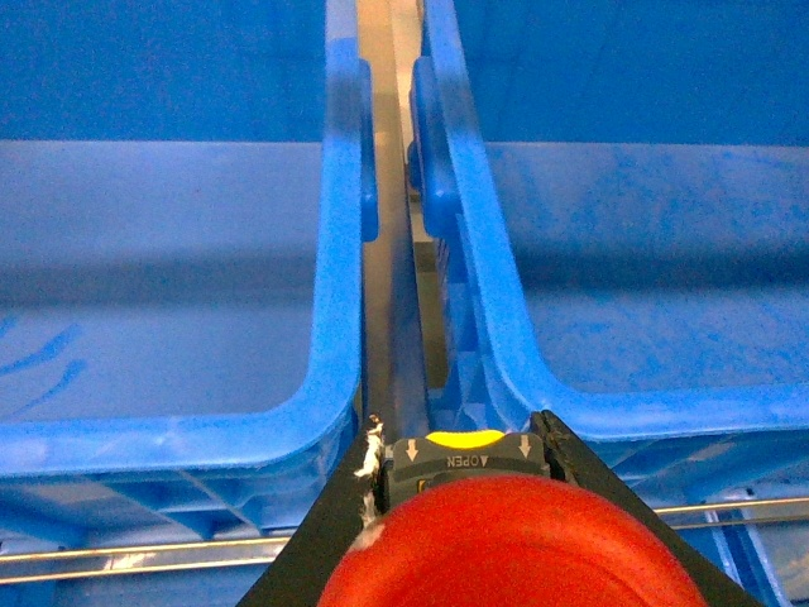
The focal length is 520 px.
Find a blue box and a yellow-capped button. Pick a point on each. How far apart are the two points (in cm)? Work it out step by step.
Blue box: pixel (190, 190), depth ~ 39.6 cm
Yellow-capped button: pixel (478, 439), depth ~ 8.9 cm
Gap in the image plane ~ 22.0 cm
Depth gap = 39.6 - 8.9 = 30.7 cm
Straight-line distance = sqrt(gap in the image plane**2 + depth gap**2) = sqrt(22.0**2 + 30.7**2) = 37.8 cm
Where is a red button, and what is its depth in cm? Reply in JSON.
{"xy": [496, 540], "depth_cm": 6.0}
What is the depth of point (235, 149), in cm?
41.7
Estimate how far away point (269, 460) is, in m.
0.133
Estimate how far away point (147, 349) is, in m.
0.328
